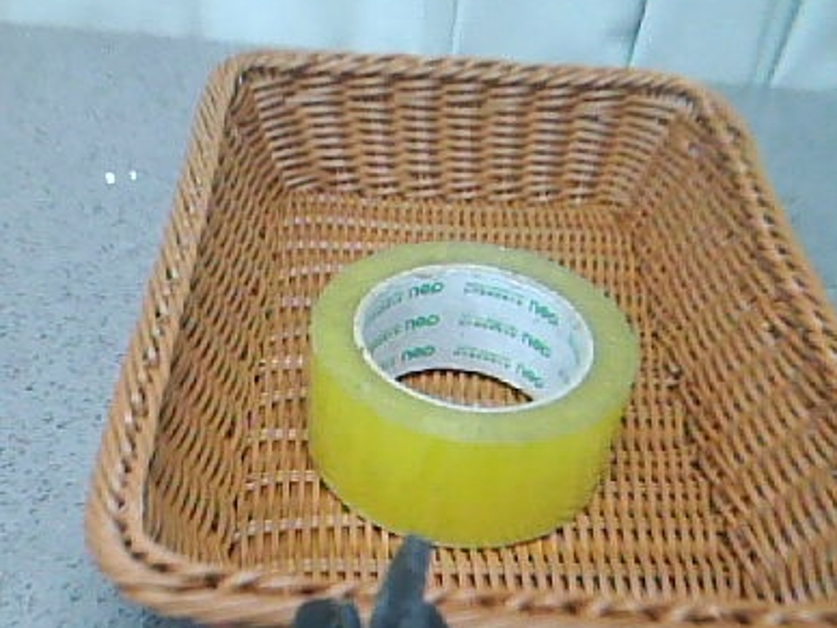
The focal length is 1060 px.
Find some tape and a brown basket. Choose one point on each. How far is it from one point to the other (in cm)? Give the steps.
Tape: at (467, 475), depth ≈ 32.9 cm
Brown basket: at (762, 519), depth ≈ 36.4 cm
Difference across the image ≈ 10.5 cm
Depth difference = 36.4 - 32.9 = 3.5 cm
Distance = √(difference across the image² + depth difference²) = √(10.5² + 3.5²) = 11.1 cm
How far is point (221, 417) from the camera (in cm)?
37.7
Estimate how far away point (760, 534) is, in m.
0.360
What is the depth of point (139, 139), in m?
0.576
